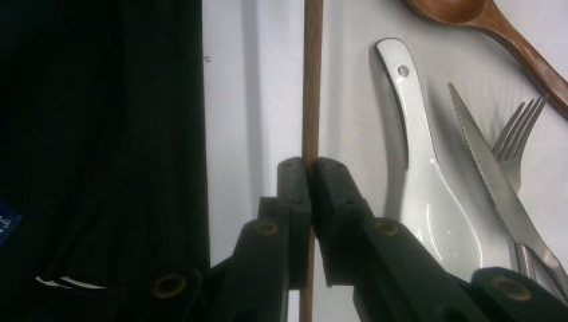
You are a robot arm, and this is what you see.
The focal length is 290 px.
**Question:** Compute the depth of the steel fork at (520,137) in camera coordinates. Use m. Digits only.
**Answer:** 0.162

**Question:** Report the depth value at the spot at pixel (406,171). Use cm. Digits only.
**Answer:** 14.8

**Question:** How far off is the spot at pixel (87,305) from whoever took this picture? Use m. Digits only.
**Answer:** 0.203

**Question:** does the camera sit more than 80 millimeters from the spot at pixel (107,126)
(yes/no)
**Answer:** yes

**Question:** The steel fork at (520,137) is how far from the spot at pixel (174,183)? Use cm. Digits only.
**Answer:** 20.1

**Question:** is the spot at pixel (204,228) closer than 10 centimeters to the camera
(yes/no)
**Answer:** no

